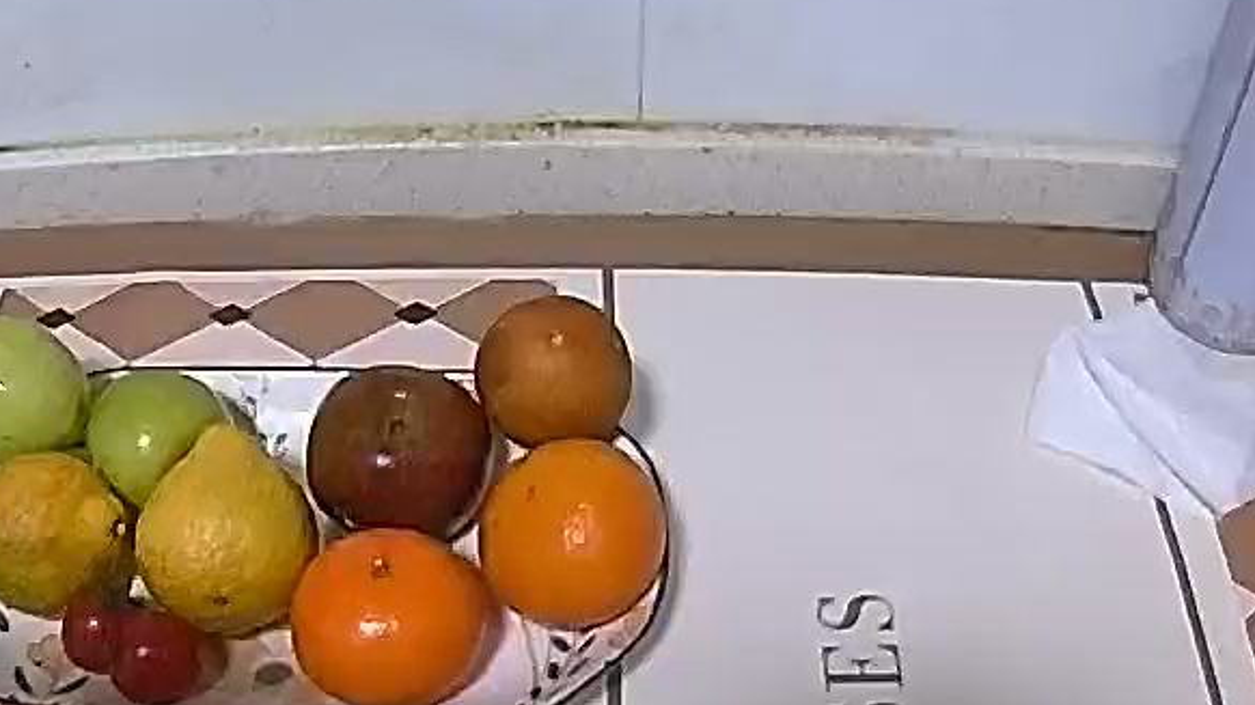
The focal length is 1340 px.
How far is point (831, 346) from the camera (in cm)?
55.2
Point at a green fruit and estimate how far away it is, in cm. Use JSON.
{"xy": [14, 389], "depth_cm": 47.0}
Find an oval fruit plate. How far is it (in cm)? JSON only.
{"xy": [3, 652], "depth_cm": 46.1}
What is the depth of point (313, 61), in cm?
56.9
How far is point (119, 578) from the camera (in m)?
0.462
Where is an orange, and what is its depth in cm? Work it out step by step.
Position in the image: (576, 524)
Edge pixels: (572, 438), (572, 628)
Size in pixels = 628 − 438 = 190 px
Actual size ≈ 6.2 cm
Depth = focal length × actual size / size in pixels = 1340 × 6.2 / 190 = 43.7 cm
